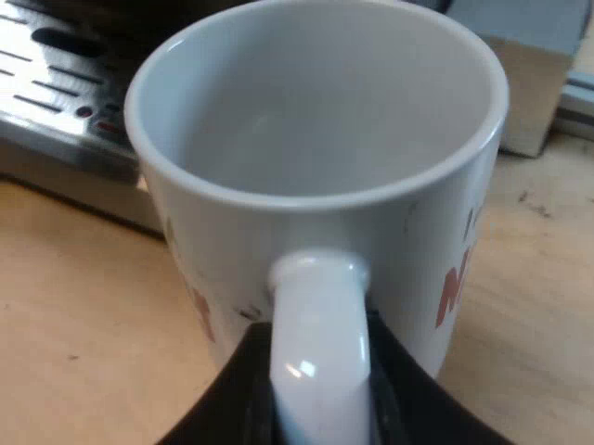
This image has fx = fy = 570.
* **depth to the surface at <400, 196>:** 0.102 metres
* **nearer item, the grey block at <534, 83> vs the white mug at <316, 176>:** the white mug
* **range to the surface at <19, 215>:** 0.352 metres
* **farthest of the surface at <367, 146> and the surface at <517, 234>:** the surface at <517, 234>
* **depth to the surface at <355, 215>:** 0.101 metres
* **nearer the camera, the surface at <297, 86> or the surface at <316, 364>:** the surface at <316, 364>
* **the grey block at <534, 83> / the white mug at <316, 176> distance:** 0.210 metres
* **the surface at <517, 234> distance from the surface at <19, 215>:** 0.301 metres
